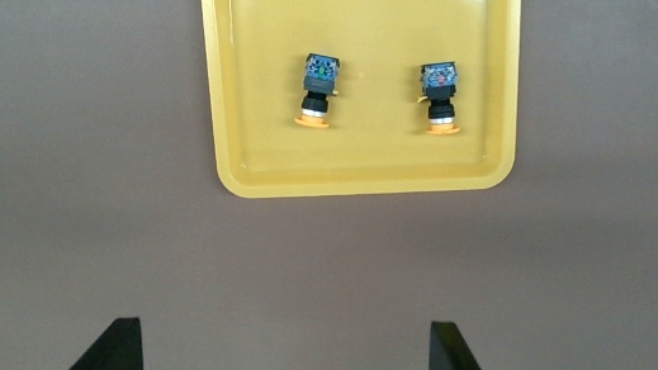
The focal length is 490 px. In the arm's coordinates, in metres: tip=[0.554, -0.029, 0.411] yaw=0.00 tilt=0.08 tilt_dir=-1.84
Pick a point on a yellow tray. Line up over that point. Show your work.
Yellow tray: at (391, 9)
Spot straight below the gripper: (317, 137)
Offset right in the image: about 0.083 m
Offset up in the image: about 0.142 m
Image right, in the arm's axes = (cos(yaw), sin(yaw)) = (cos(0.00), sin(0.00)) = (1.000, 0.000)
Image up, in the arm's axes = (-sin(yaw), cos(yaw)) = (0.000, 1.000)
Move = offset right * image right + offset up * image up = 0.083 * (1.000, 0.000) + 0.142 * (0.000, 1.000) = (0.083, 0.142) m
New position = tip + move = (0.554, -0.029) + (0.083, 0.142) = (0.637, 0.113) m
Distance to move = sqrt(0.083^2 + 0.142^2) = 0.164 m
Lined up already (within 0.02 m)? 0.164 >= 0.02, so no
